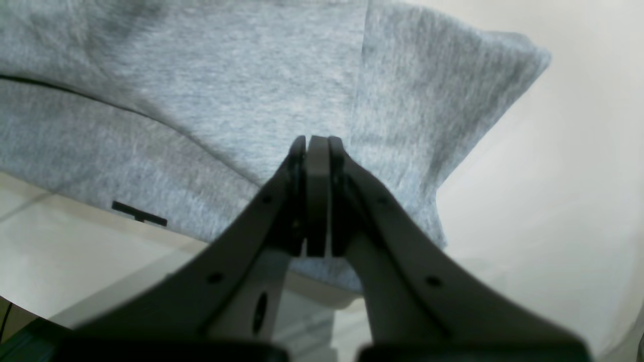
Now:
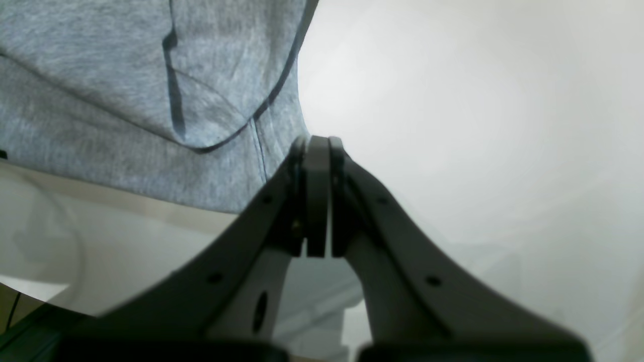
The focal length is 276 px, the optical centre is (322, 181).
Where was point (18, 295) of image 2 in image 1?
[9, 306]
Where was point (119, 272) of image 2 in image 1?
[117, 282]
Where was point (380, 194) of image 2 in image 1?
on the gripper
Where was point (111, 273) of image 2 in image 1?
[108, 283]
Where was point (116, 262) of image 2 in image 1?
[114, 272]
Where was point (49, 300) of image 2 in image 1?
[43, 310]
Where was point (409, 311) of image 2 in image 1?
on the gripper
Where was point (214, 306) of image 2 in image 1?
on the gripper
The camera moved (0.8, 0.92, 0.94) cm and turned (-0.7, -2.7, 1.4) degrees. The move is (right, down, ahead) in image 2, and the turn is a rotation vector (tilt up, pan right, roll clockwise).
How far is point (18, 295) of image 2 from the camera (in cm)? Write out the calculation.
Same point in image 1: (9, 306)
Lens distortion: too large to triangulate
Depth ≈ 19.7 cm
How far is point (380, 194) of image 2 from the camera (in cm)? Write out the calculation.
Same point in image 1: it moves with the camera, so can't triangulate
Depth ≈ 8.5 cm
